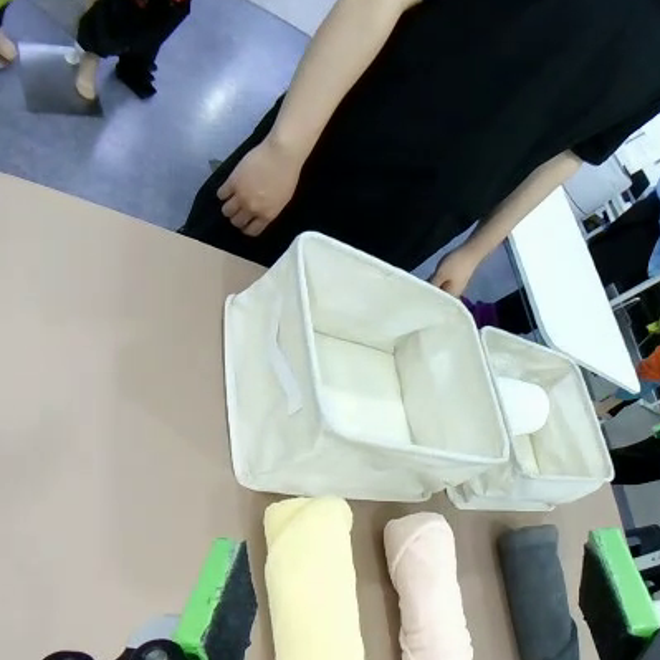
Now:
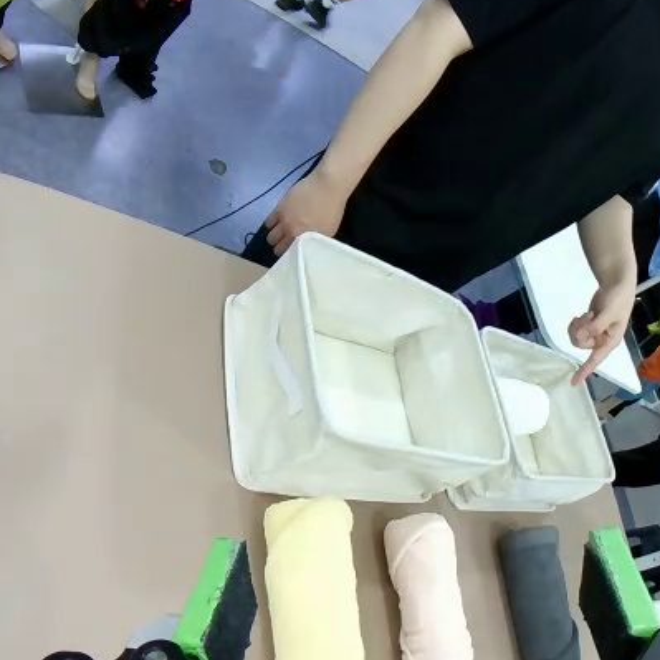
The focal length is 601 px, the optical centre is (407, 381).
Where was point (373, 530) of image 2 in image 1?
[372, 529]
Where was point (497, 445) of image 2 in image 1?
[496, 445]
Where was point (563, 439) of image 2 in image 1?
[562, 438]
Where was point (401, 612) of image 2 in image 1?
[400, 611]
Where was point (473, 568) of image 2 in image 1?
[473, 567]
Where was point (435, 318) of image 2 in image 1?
[435, 317]
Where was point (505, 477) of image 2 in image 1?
[504, 476]
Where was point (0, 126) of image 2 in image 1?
[0, 126]
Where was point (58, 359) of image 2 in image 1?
[58, 359]
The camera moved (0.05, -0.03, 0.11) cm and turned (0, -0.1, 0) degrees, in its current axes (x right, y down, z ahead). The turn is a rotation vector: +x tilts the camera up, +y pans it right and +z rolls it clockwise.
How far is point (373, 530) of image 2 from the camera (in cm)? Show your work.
Same point in image 1: (372, 529)
Lens distortion: small
Corrected for the turn = (372, 529) rotated by (0, 0.1, 0) degrees = (373, 529)
Disparity in y = 529 - 530 = -1 px, too small to triangulate
Estimated depth ~ 64.7 cm
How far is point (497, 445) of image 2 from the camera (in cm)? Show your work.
Same point in image 1: (496, 445)
Lens distortion: small
Corrected for the turn = (496, 445) rotated by (0, 0.1, 0) degrees = (497, 445)
Disparity in x = 497 - 497 = 0 px, too small to triangulate
Estimated depth ~ 67.4 cm
